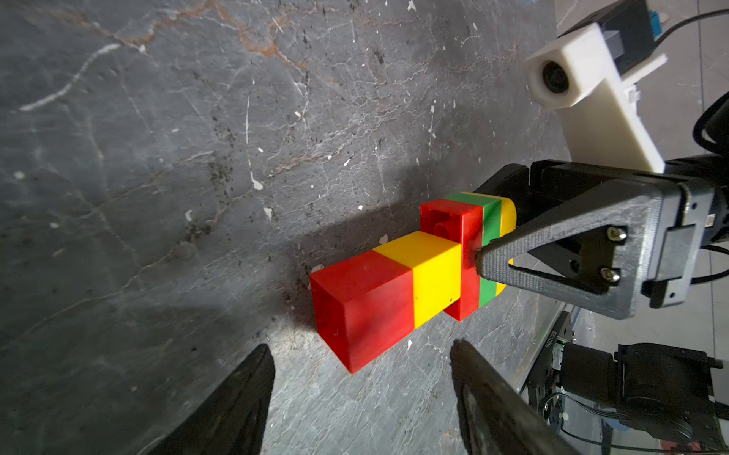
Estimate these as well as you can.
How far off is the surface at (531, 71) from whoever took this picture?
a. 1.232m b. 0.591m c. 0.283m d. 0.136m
d.
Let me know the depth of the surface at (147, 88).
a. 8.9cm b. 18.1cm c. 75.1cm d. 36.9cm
a.
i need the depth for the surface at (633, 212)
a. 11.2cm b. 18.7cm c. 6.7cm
a.
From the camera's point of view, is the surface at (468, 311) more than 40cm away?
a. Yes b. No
b.
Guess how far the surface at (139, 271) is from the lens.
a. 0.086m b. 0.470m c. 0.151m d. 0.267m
a.
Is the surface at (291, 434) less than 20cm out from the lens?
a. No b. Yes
b.
